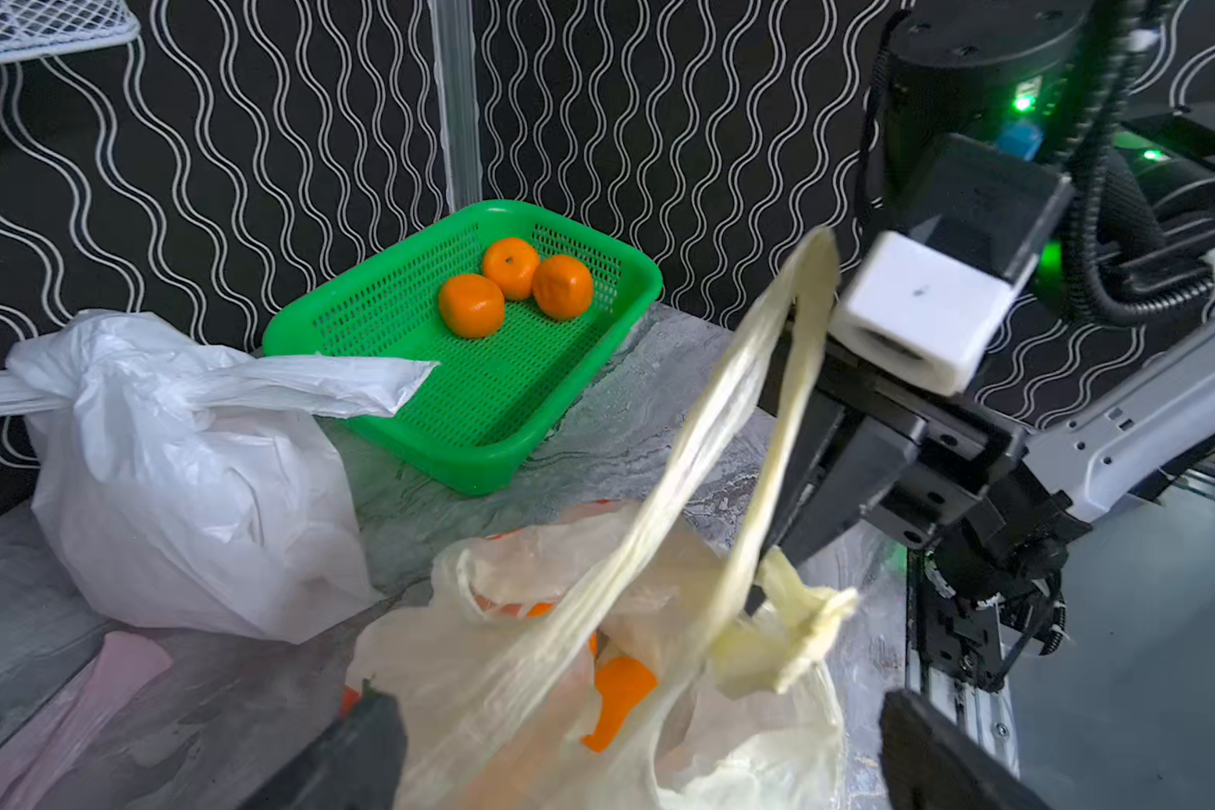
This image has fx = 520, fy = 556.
### How much jaw opening does the orange at <468, 294> require (cm)? Round it. Just the number.
7

### Estimate the true distance between the white bag at <193, 497> and the orange at <468, 294>. Answer in cm. Round it. Just the number.
37

